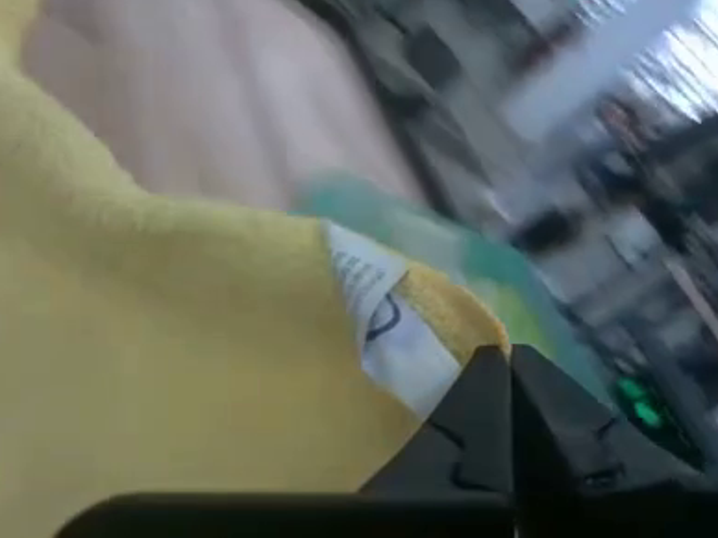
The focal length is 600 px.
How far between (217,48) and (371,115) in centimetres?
20.4

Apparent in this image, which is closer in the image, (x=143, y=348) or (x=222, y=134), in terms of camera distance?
(x=143, y=348)

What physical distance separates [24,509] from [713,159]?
3254 millimetres

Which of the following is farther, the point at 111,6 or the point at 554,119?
the point at 554,119

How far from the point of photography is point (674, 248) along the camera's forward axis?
9.519ft

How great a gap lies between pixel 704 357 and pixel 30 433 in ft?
9.884

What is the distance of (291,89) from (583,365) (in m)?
0.329

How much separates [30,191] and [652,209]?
125.67 inches

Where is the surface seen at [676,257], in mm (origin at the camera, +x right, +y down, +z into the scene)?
(1614, -57, 2878)

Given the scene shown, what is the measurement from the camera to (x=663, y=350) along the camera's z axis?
275.5 centimetres

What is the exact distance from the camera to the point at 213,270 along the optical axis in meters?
0.205

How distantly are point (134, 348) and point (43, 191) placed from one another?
6.0 cm

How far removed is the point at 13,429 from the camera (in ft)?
0.597

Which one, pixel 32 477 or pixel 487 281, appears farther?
pixel 487 281

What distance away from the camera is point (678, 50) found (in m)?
3.011

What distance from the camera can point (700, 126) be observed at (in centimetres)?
282.2

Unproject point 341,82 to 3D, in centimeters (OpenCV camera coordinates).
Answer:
(-1.6, -19.2, 62.2)

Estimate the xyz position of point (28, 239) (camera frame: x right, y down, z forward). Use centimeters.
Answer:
(-10.6, -1.0, 20.9)

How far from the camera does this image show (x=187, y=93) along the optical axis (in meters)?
0.395

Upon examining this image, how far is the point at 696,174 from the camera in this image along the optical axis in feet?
9.294

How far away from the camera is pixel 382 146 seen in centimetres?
59.5

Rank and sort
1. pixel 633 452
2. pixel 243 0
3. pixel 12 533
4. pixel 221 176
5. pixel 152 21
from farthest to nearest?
pixel 243 0 → pixel 152 21 → pixel 221 176 → pixel 12 533 → pixel 633 452

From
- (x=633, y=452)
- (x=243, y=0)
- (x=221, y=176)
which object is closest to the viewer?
(x=633, y=452)
